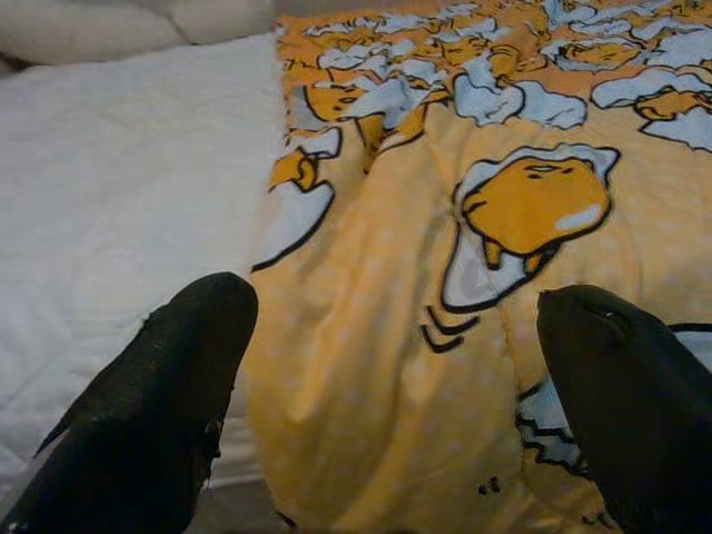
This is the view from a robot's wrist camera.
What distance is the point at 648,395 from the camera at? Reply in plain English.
That's 6.9 cm.
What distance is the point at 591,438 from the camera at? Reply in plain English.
That's 8.1 cm.
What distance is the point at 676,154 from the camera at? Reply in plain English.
That's 37.5 cm.
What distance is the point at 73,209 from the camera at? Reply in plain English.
That's 50.8 cm.
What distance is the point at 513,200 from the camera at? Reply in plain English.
That's 38.1 cm.
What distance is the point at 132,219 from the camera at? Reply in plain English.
That's 48.0 cm.
